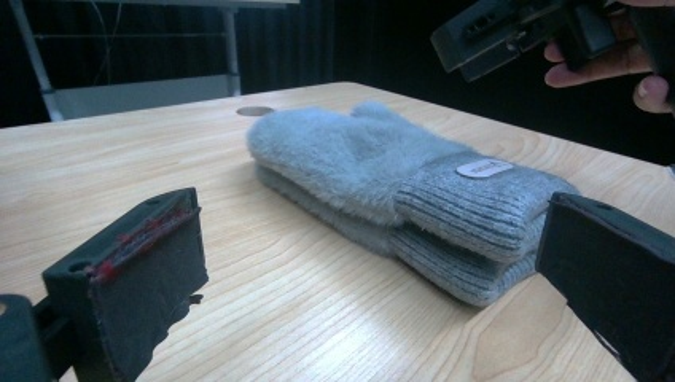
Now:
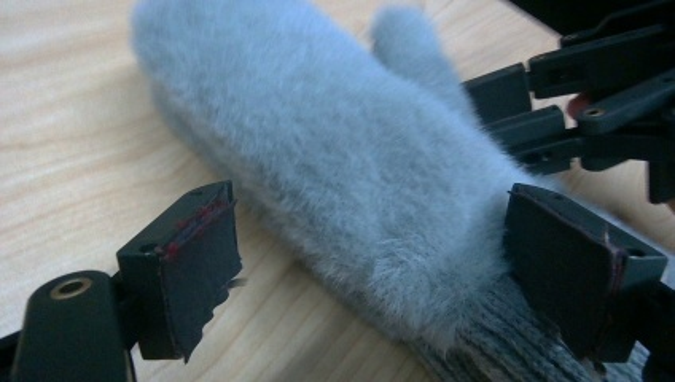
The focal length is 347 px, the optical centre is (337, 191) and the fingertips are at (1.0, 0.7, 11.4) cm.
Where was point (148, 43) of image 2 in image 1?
[253, 139]
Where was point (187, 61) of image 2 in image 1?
[267, 139]
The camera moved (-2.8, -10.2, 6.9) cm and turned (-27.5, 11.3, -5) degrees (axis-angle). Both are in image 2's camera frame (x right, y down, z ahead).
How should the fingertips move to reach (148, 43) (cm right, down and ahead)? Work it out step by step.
Match in image 1: (253, 139)
Lens distortion: small
Without the rotation = (253, 139) rotated by (27.5, -11.3, 5) degrees = (159, -90)
Parallax in y = -90 - 43 = -133 px
Pixels from centre = -90 - 191 = -281 px
Depth = (focal length · move down - pixels from centre · move ahead) / parallax = (347 · (-10.2) - (-281) · 6.9) / (-133) = (-3539.4 - (-1938.9)) / (-133) = -1600.5 / (-133) = 12.0 cm
Right of the camera = (x - centre x) · depth / focal length = (148 - 337) · 12.0 / 347 = -6.5 cm
Down from the camera = (y - centre y) · depth / focal length = (43 - 191) · 12.0 / 347 = -5.1 cm
Offset = (right, down, depth) - fingertips = (-6.5, -5.1, 12.0) - (1.0, 0.7, 11.4) = (-7.5, -5.8, 0.6) cm
Between the fingers? no
